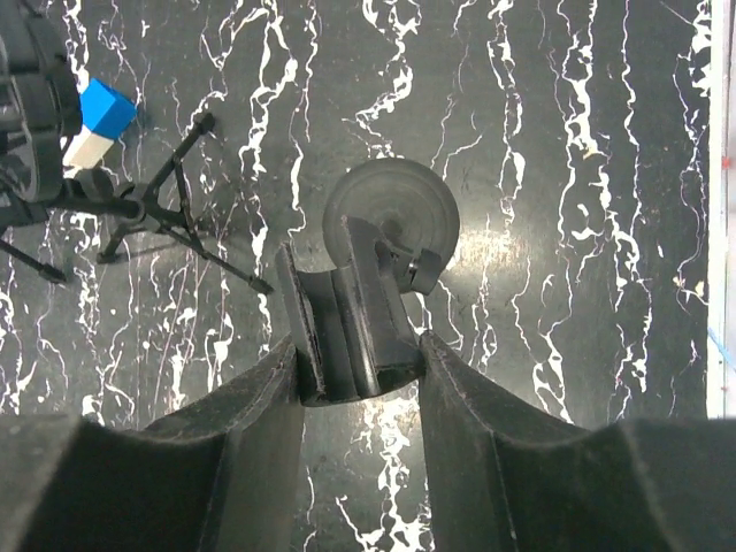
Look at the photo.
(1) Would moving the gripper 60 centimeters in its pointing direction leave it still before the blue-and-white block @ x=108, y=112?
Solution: no
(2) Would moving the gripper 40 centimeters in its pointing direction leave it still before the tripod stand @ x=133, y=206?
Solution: no
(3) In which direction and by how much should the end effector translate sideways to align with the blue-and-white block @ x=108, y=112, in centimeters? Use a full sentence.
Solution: Lining my fingers up with the blue-and-white block @ x=108, y=112 takes a sideways move of 24.1 centimeters left.
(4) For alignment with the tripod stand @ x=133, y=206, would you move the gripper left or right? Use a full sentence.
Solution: The tripod stand @ x=133, y=206 lies to the gripper's left.
